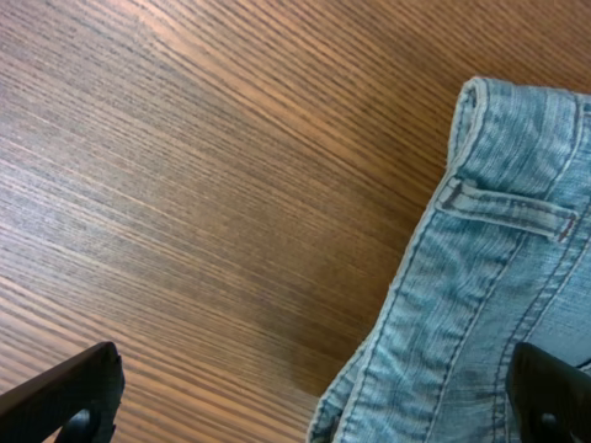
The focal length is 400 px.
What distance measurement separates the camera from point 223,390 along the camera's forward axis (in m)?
0.209

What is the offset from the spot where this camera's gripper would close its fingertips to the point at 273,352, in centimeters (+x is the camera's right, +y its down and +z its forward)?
(-1.5, 3.1, 10.5)

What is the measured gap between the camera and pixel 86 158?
165 millimetres

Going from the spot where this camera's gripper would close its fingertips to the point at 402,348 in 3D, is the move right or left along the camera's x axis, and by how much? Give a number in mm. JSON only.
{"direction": "right", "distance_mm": 45}

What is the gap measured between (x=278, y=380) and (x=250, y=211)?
0.094m

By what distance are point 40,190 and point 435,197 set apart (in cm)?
16.2

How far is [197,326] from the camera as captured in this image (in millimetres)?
195

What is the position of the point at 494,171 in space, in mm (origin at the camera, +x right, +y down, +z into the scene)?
(78, -20, 152)

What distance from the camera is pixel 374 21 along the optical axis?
0.477 ft

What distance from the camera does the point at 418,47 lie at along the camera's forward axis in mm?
148

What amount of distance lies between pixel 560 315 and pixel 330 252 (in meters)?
0.112

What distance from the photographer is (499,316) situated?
17.9 cm

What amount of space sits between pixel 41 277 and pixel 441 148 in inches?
7.26

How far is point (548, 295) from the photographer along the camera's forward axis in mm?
175

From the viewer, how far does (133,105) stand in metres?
0.157

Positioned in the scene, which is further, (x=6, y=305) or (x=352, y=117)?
(x=6, y=305)

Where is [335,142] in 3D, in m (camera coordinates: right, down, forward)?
(0.016, -0.032, 0.162)

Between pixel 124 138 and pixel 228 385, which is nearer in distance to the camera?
pixel 124 138

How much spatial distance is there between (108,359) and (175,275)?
9.2 centimetres

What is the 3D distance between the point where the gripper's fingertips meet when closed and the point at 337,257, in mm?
89

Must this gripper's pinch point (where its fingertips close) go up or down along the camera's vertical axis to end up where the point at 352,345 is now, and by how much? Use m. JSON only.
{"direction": "down", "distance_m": 0.028}

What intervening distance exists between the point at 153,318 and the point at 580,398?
6.80 inches

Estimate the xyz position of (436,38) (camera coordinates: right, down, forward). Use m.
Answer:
(0.053, -0.069, 0.147)

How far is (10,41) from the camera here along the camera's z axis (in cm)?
15.0

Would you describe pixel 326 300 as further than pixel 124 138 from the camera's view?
Yes
